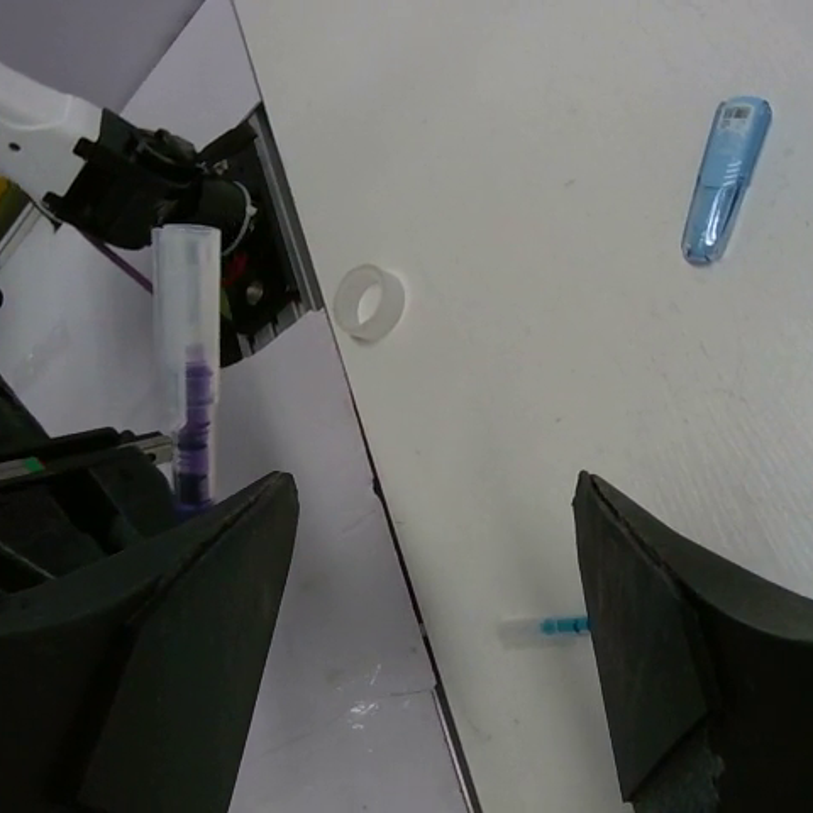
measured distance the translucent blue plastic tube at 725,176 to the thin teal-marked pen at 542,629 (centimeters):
25.5
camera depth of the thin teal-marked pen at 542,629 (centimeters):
36.2
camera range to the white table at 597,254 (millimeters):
383
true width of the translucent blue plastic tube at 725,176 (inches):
1.0
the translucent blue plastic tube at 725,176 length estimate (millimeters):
86
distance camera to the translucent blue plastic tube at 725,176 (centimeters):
33.3
